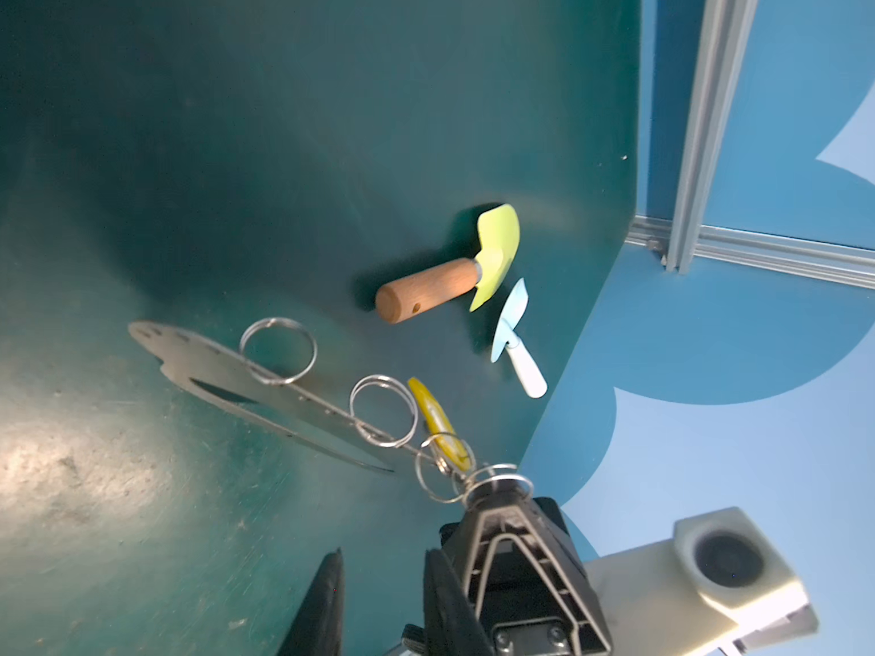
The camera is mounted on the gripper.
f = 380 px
The pale blue trowel is located 14.1 inches from the end effector's fingertips.
Along its own axes, the gripper should go toward the wooden handle @ column 416, row 292 by 0.9 inches to the right and 0.6 inches up.
Moving straight along its axis, the tool tip reaches the level of the wooden handle @ column 416, row 292 after 6.0 inches.
